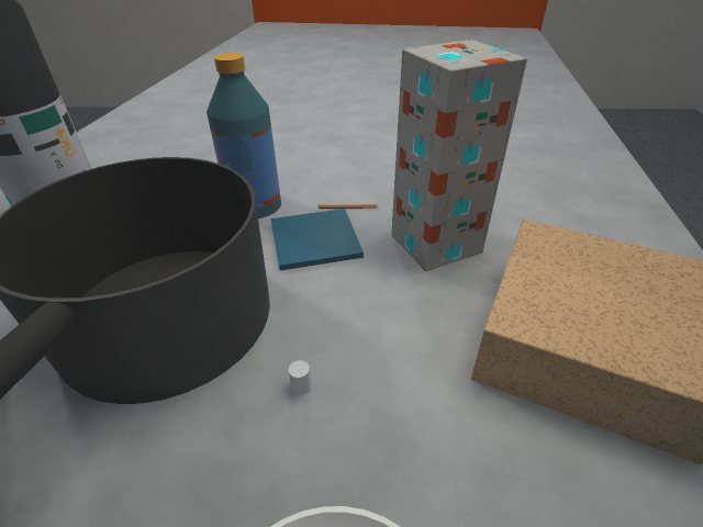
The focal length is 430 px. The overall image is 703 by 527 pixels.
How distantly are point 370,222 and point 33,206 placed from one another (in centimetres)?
33.7

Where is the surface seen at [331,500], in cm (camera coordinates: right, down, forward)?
(-1.3, 15.5, 28.4)

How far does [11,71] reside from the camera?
385 millimetres

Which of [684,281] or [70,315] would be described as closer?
[70,315]

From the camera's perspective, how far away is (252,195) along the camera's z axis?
0.36 meters

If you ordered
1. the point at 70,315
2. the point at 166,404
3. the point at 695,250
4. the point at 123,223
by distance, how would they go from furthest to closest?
the point at 695,250
the point at 123,223
the point at 166,404
the point at 70,315

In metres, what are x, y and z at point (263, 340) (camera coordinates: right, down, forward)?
(-0.079, 0.069, 0.389)

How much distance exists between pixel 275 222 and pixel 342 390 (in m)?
0.25

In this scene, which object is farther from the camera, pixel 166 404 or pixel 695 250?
pixel 695 250

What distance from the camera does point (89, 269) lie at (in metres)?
0.43

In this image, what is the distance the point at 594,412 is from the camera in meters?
0.31

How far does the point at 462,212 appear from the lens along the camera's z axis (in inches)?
16.93

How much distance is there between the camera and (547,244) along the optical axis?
0.40 metres

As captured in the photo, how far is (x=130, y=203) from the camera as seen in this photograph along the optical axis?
1.426ft

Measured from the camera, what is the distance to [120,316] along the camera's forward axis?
280 millimetres

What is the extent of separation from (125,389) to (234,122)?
284 mm

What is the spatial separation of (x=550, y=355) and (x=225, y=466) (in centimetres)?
23.9

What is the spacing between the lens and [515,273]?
36.4cm

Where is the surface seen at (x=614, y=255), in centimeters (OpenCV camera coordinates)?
(23.2, -0.7, 38.2)

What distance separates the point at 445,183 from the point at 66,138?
0.39m

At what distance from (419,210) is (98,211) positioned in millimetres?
314

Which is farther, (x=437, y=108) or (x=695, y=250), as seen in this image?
(x=695, y=250)

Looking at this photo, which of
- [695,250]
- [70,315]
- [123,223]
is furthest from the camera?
[695,250]
